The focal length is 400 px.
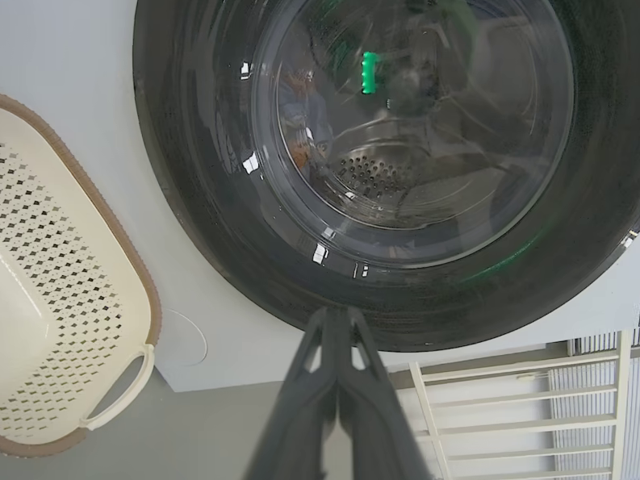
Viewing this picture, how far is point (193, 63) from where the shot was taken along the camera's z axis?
34.9 centimetres

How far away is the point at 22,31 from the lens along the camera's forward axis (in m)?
0.389

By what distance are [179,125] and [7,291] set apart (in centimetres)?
27.7

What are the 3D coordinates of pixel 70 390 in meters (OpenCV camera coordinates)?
(-0.245, 0.148, 0.392)

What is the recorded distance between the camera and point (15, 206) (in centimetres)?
42.9

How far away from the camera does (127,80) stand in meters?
0.391

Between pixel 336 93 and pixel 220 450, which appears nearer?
pixel 336 93

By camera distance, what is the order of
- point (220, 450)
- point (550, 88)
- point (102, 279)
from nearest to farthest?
point (550, 88) < point (102, 279) < point (220, 450)

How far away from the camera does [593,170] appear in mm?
325

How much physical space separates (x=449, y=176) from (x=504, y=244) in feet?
0.299

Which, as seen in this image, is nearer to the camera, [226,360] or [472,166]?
[472,166]

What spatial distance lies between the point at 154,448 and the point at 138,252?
309mm

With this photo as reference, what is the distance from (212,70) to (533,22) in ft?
0.911

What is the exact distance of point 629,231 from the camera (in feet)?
1.063

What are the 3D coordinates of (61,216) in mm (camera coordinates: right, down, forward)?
(-277, -25, 436)

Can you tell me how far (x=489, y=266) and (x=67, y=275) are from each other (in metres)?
0.467

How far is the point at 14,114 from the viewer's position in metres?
0.366

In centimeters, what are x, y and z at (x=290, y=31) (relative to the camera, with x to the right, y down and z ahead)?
(-2.8, -19.2, 36.7)

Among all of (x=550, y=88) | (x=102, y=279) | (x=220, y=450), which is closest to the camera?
(x=550, y=88)

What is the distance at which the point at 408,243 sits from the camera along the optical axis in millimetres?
434

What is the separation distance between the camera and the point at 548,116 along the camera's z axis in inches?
13.65

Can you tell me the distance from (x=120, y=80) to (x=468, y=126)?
34.3 cm
